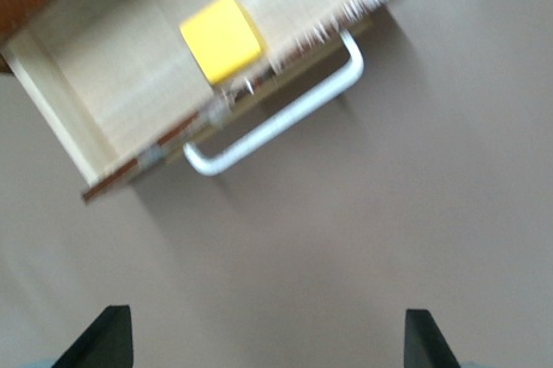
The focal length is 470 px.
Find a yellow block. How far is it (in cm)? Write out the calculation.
Location: (221, 35)
Opposite edges: (204, 8), (240, 67)
Size in pixels = √((240 − 204)² + (67 − 8)²) = 69 px
Physical size ≈ 5.4 cm
Distance from the camera = focal length × physical size ÷ size in pixels = 470 × 5.4 ÷ 69 = 36.8 cm
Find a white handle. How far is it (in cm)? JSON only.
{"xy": [346, 76], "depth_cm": 36.2}
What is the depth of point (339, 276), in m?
0.529
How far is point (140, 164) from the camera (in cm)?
38.1
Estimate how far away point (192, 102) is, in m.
0.423
